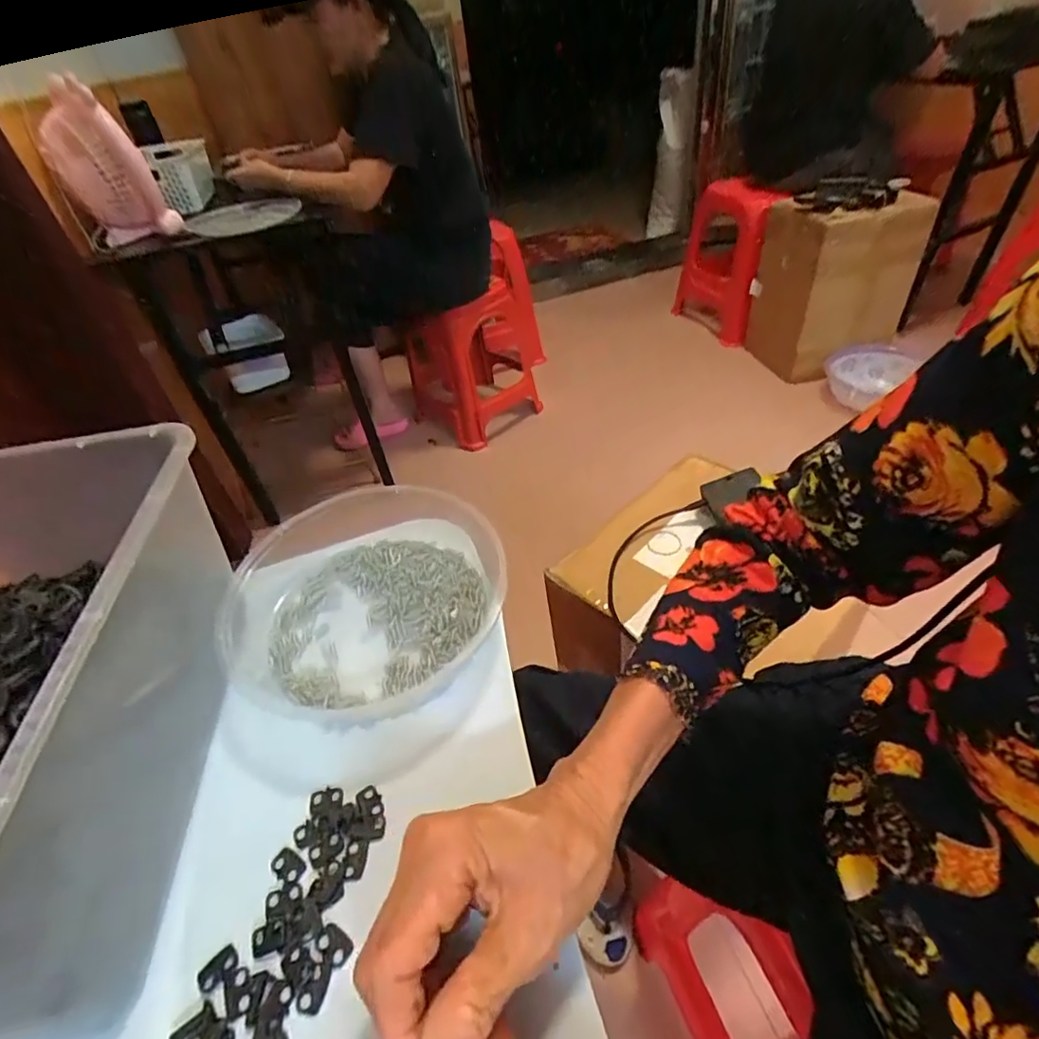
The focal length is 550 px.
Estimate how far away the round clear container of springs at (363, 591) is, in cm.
38.6
